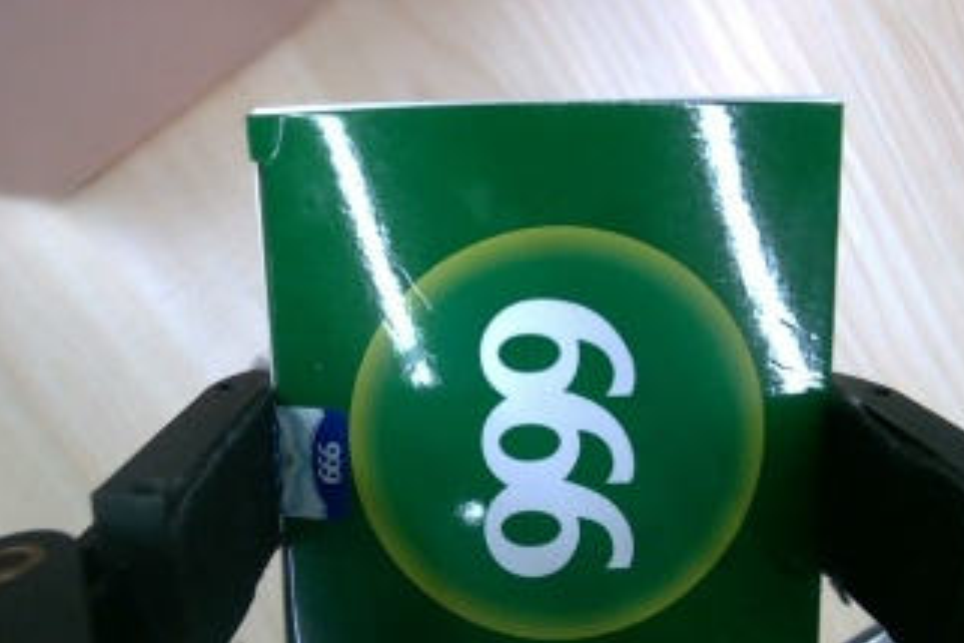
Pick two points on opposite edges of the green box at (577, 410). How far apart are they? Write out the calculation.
Actual size ~ 6.5 cm
Opposite edges: (328, 410), (821, 410)
Size in the image = 821 - 328 = 493 px
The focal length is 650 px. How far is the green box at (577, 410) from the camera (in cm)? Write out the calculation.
Distance = focal length * actual size / size in the image = 650 * 6.5 / 493 = 8.6 cm
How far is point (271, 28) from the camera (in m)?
0.228
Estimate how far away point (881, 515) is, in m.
0.077
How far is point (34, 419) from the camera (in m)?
0.258
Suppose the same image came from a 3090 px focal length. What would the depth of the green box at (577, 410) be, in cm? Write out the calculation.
Distance = focal length * actual size / size in the image = 3090 * 6.5 / 493 = 40.7 cm
